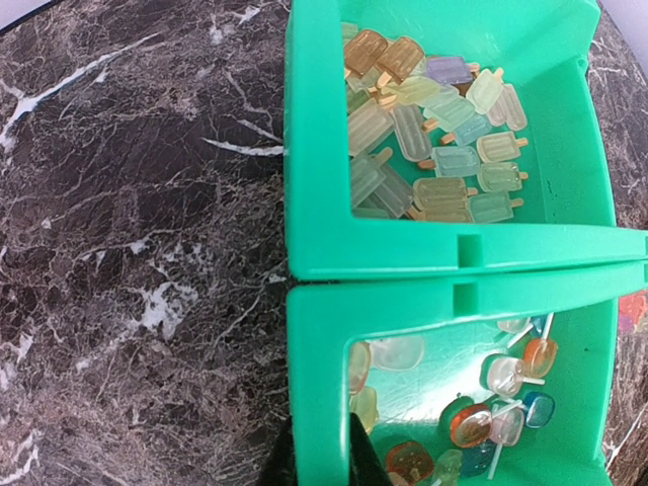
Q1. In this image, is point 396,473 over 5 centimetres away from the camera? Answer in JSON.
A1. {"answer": true}

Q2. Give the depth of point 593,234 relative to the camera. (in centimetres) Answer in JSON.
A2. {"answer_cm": 7.8}

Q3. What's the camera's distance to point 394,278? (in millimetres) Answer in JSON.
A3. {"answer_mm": 63}

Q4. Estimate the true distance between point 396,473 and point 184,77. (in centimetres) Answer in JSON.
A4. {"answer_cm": 23.8}

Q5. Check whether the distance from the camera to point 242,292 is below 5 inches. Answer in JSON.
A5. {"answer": false}

